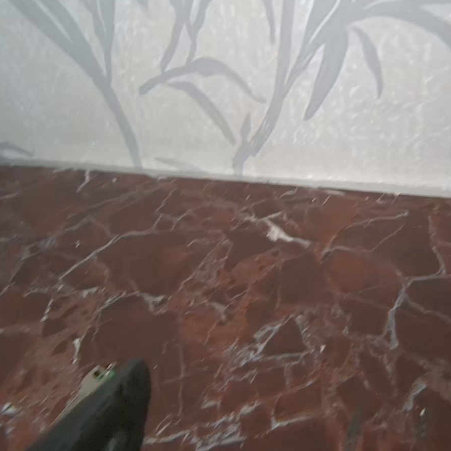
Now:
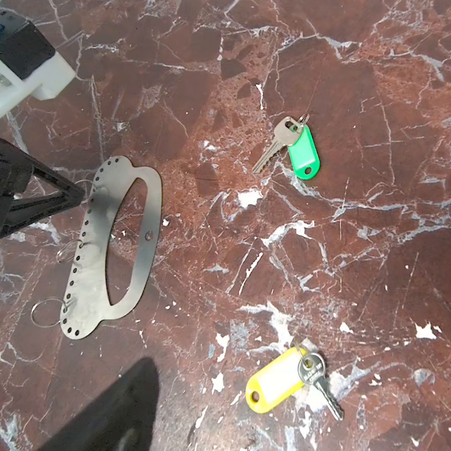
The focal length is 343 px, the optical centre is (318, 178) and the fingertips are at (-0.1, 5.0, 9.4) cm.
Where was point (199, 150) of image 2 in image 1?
out of view
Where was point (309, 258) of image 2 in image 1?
out of view
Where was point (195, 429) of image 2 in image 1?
out of view
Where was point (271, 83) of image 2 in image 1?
[88, 337]
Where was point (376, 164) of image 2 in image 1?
[168, 398]
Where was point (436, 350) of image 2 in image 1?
out of view
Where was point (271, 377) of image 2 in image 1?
out of view
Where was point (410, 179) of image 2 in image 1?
[193, 406]
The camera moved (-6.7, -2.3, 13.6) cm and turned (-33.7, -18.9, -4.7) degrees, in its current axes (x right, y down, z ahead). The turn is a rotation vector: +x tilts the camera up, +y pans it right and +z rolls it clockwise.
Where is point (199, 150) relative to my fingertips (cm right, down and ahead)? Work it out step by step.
In image 1: out of view, so can't triangulate
Depth by eye ≈ 30.9 cm
Right of the camera = (x − centre x) × depth / focal length = (199 − 318) × 30.9 / 343 = -10.7 cm
Down from the camera = (y − centre y) × depth / focal length = (150 − 178) × 30.9 / 343 = -2.5 cm
From the fingertips = (right, down, depth) − fingertips = (-10.7, -2.5, 30.9) − (-0.1, 5.0, 9.4) = (-10.6, -7.5, 21.5) cm
Between the fingers? no
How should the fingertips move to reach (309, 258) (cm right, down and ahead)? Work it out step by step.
In image 1: out of view, so can't triangulate
Depth by eye ≈ 24.7 cm
Right of the camera ≈ -0.7 cm
Down from the camera ≈ 5.4 cm
From the fingertips = (right, down, depth) − fingertips = (-0.7, 5.4, 24.7) − (-0.1, 5.0, 9.4) = (-0.6, 0.4, 15.3) cm
Between the fingers? no
